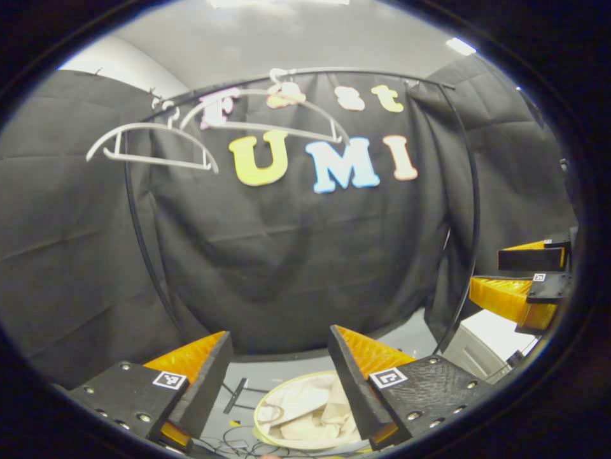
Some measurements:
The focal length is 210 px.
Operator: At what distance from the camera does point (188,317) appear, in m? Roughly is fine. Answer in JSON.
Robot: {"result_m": 0.88}
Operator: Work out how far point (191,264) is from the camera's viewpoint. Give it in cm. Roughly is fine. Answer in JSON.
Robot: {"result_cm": 88}
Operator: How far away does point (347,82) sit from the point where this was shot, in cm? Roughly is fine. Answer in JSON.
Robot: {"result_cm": 93}
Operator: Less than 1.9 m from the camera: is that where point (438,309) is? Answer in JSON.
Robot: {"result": true}
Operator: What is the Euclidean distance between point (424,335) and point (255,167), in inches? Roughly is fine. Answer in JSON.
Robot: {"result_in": 65}
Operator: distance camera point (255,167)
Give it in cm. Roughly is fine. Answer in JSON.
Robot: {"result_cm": 94}
